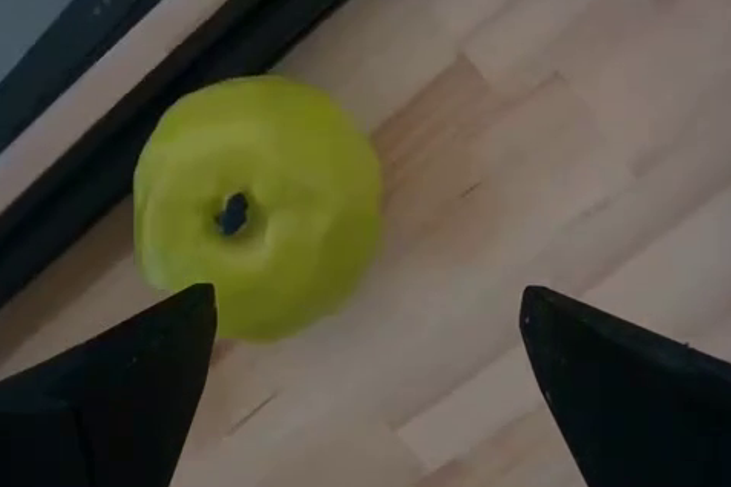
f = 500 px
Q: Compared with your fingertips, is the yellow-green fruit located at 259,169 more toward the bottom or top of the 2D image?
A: top
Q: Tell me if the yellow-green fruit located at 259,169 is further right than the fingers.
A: no
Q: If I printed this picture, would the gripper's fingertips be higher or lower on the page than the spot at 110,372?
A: higher
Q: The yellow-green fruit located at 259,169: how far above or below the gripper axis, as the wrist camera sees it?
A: 3 cm up
